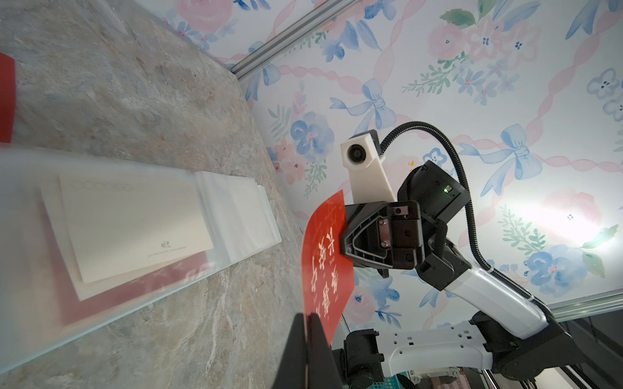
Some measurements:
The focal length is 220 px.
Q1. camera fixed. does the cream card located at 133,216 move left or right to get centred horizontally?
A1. right

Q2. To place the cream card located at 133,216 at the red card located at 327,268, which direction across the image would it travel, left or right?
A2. right

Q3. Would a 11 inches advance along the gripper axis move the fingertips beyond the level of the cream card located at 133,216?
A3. yes

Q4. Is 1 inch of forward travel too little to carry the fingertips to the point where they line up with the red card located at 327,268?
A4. yes

